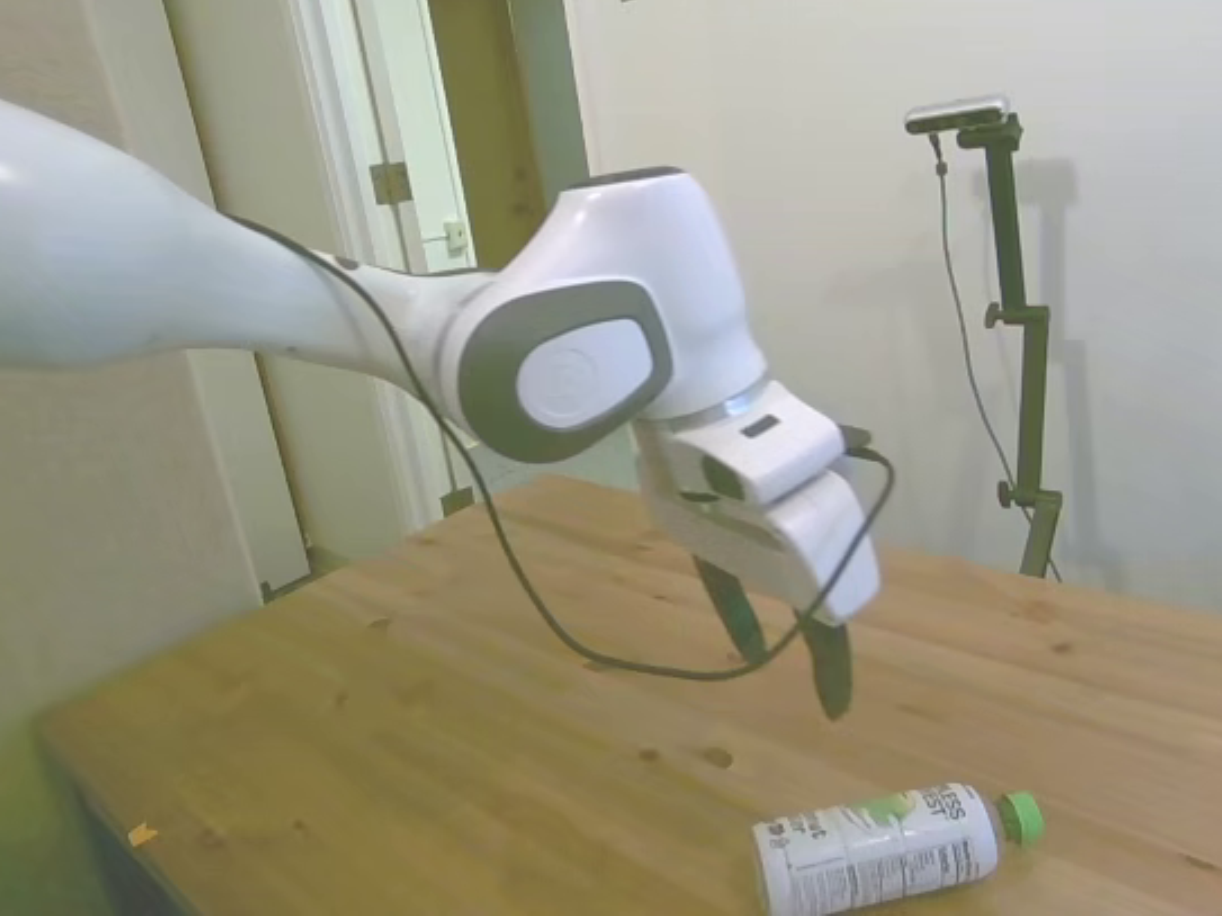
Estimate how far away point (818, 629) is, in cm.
52.8
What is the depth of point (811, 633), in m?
0.526
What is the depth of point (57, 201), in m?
0.333
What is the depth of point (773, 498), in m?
0.469
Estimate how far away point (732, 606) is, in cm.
61.8
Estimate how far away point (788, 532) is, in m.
0.464
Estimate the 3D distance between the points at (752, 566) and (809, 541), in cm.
7.4
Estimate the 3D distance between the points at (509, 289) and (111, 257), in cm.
16.8
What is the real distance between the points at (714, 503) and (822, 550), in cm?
9.2
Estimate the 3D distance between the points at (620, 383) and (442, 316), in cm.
11.1
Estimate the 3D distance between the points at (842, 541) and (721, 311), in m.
0.140
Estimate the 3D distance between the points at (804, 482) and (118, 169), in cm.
34.6
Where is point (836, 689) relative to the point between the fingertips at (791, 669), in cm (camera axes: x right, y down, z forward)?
2.2, -0.2, -4.3
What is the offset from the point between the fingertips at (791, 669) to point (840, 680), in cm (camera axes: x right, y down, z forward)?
2.5, -0.7, -4.3
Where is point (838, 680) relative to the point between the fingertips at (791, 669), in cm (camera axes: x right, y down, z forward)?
2.4, -0.8, -4.4
